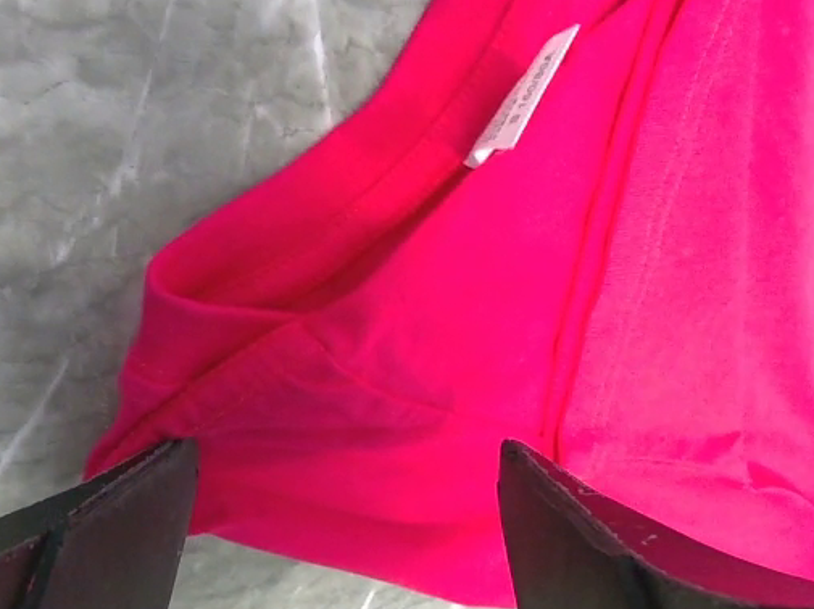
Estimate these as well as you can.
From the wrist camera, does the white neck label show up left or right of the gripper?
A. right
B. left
A
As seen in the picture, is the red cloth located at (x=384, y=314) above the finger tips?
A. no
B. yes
B
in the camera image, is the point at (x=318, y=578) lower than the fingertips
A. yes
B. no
A
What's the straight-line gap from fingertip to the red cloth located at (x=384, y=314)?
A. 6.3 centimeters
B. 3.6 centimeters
B
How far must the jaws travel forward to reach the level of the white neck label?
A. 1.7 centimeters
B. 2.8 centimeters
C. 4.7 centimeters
C
